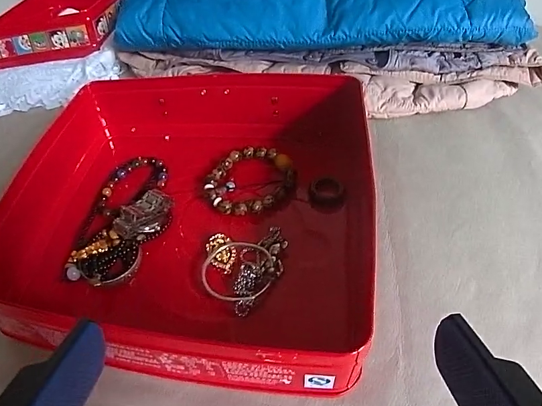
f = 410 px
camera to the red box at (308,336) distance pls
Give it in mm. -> 240 mm
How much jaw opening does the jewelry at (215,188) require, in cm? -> 7.4 cm
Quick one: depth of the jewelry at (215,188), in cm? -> 32.2 cm
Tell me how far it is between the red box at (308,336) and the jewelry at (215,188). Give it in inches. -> 5.5 in
